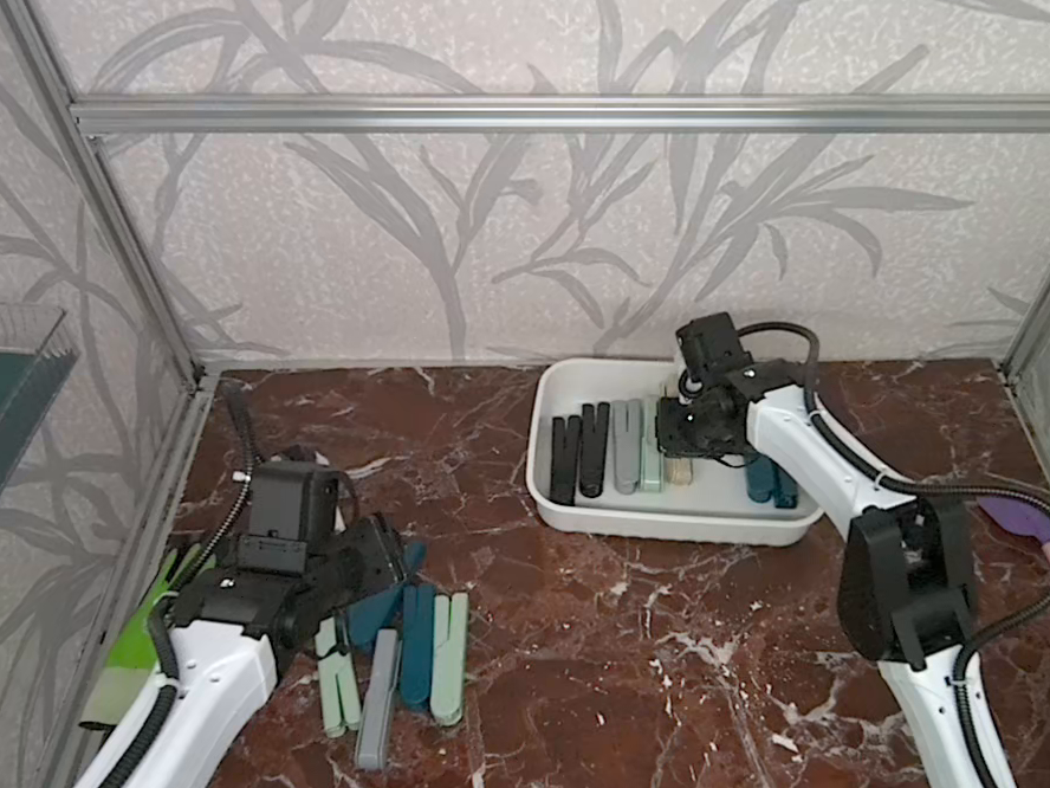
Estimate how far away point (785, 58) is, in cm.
93.9
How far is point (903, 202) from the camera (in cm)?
107.8
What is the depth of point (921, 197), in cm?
106.9
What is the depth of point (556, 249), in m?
1.128
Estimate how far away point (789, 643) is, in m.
0.966
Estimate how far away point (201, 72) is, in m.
0.940
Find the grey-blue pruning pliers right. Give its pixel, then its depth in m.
(628, 420), 1.137 m
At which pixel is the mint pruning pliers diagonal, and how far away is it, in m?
(656, 470), 1.076 m
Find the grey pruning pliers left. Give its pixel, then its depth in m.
(373, 741), 0.865 m
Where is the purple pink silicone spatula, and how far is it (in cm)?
(1015, 517), 104.8 cm
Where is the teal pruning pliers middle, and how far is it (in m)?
(420, 601), 0.969 m
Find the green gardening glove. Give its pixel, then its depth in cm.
(130, 673), 92.8 cm
